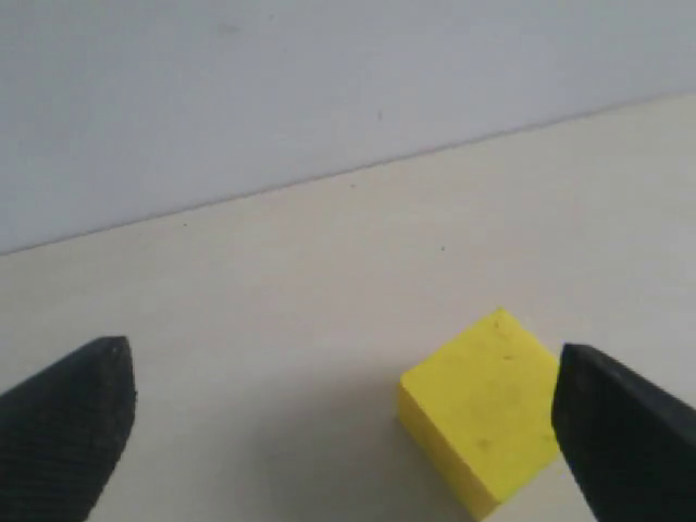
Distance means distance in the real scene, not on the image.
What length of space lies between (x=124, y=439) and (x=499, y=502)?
0.14m

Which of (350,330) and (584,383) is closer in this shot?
(584,383)

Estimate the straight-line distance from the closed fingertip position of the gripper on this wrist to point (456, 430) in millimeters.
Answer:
105

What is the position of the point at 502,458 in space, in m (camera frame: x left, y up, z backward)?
(-0.058, -0.082, -0.200)

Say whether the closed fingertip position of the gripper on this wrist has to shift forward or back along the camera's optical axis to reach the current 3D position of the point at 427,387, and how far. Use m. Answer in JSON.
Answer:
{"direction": "forward", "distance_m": 0.097}

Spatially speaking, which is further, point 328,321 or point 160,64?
point 328,321

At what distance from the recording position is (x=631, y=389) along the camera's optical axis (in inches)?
3.74

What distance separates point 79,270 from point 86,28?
0.492ft

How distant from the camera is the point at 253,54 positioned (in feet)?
0.91

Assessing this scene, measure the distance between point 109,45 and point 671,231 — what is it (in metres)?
0.33

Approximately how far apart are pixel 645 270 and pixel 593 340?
0.197ft

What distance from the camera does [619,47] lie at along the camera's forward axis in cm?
34.0

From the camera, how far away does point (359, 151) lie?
0.36 metres

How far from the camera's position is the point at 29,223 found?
1.094ft

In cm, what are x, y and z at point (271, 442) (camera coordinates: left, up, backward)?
(3.7, -10.2, -26.8)

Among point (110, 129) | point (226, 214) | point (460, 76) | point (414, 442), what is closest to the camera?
point (414, 442)

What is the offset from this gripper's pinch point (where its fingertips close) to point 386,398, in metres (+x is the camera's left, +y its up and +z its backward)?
(-0.019, -0.052, -0.158)

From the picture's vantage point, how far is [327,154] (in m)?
0.35

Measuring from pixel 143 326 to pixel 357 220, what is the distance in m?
0.14

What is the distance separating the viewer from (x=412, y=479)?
0.26 metres

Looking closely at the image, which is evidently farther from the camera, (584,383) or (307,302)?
(307,302)

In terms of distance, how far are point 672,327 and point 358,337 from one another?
170 mm

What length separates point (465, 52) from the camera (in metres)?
0.31

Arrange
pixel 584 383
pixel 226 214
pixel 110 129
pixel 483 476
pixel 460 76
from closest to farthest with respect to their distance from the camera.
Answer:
1. pixel 584 383
2. pixel 483 476
3. pixel 110 129
4. pixel 460 76
5. pixel 226 214

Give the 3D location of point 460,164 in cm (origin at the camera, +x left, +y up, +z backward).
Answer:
(-7.9, 5.0, -36.8)

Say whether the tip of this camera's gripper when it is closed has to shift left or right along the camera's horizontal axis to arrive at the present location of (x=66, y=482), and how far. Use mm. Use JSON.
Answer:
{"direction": "left", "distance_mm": 50}

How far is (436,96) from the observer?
1.096 feet
